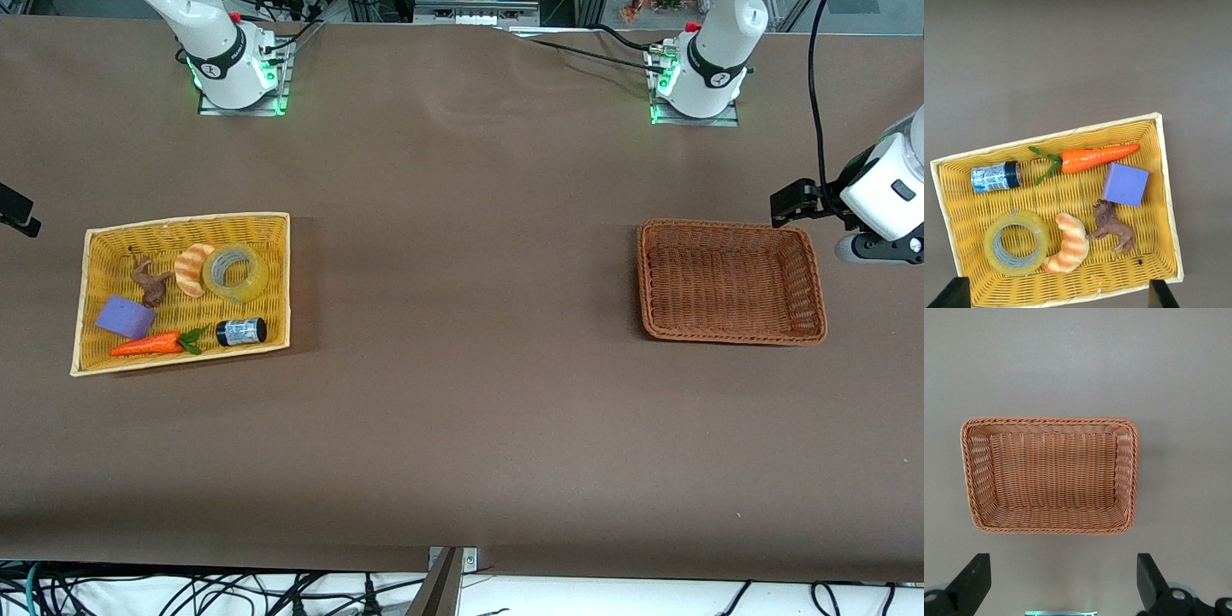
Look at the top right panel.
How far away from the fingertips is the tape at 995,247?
about 407 mm

